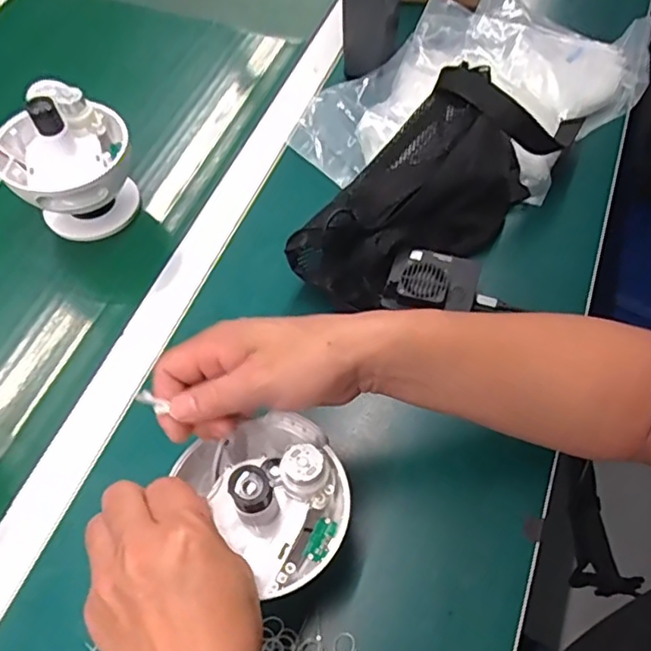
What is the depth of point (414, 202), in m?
0.492
